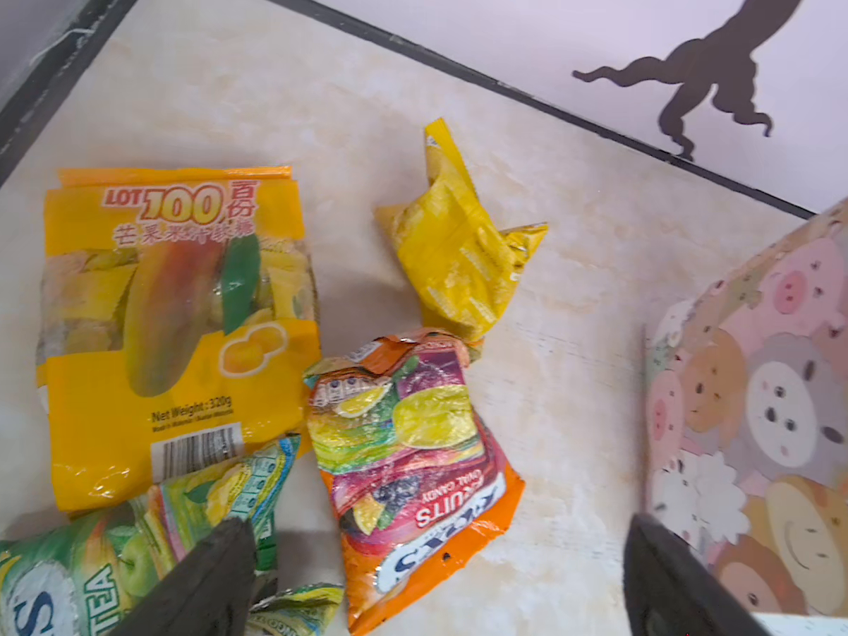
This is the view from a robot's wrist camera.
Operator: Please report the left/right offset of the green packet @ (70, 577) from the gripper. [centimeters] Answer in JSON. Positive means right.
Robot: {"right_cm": -15.2}
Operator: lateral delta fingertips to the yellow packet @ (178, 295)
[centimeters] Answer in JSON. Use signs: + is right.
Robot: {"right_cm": -13.2}
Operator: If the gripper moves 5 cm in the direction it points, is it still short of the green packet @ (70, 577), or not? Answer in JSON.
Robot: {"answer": true}
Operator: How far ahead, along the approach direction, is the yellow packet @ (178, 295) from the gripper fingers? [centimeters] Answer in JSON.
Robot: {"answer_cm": 16.1}
